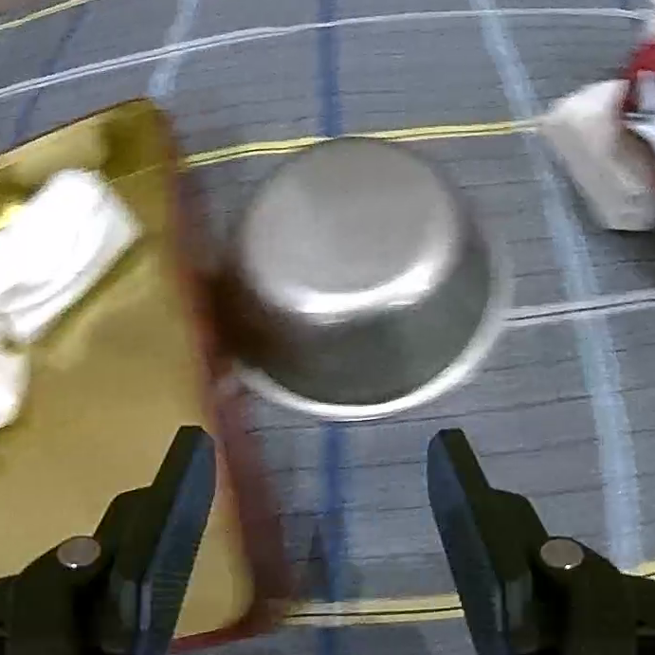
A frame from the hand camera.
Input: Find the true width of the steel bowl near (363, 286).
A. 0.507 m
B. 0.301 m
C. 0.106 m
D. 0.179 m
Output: C
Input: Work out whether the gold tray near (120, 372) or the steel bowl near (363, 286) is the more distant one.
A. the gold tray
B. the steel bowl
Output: A
